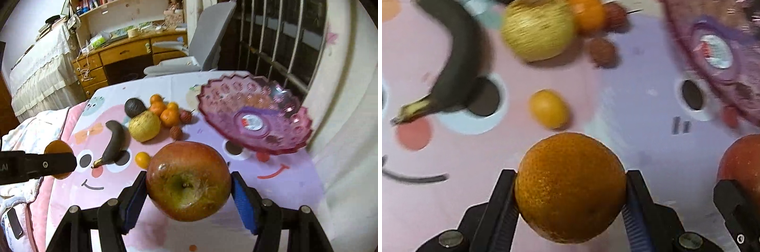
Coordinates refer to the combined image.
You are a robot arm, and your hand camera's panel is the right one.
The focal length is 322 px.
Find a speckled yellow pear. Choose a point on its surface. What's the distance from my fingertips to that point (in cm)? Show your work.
Where the fingertips would meet: pixel (565, 183), depth ≈ 13.1 cm
Speckled yellow pear: pixel (537, 28), depth ≈ 27.4 cm
Ahead = object depth - fingertip depth = 27.4 - 13.1 = 14.3 cm
Right of the fingertips ≈ -2.4 cm
Down from the fingertips ≈ -9.7 cm
Straight-line distance = √(ahead² + right² + down²) = √(14.3² + (-2.4)² + (-9.7)²) = 17.4 cm
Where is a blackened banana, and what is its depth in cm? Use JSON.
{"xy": [458, 54], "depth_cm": 27.1}
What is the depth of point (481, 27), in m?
0.316
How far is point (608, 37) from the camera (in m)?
0.362
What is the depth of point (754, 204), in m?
0.145
